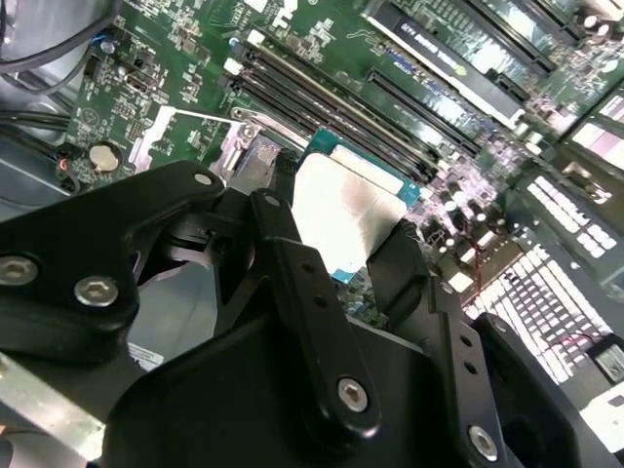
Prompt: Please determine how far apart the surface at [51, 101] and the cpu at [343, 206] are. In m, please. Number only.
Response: 0.251

